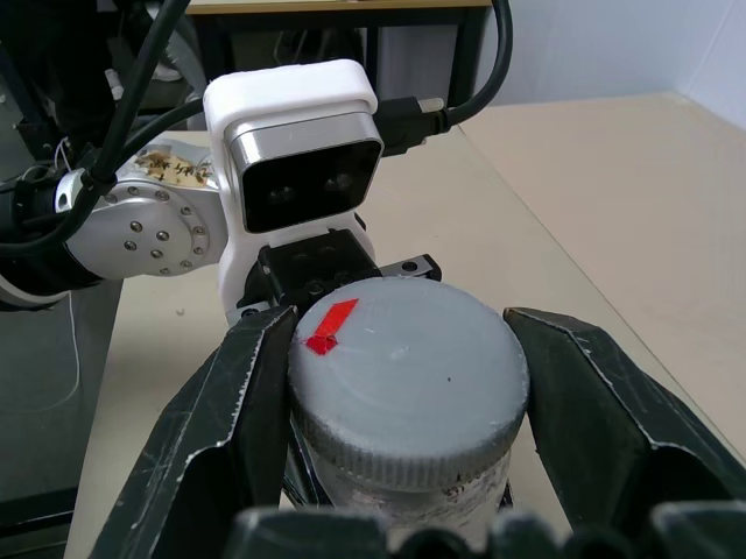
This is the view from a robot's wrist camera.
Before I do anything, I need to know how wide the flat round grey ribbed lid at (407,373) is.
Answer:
Approx. 4 cm.
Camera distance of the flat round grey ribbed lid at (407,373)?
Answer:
Approx. 8 cm.
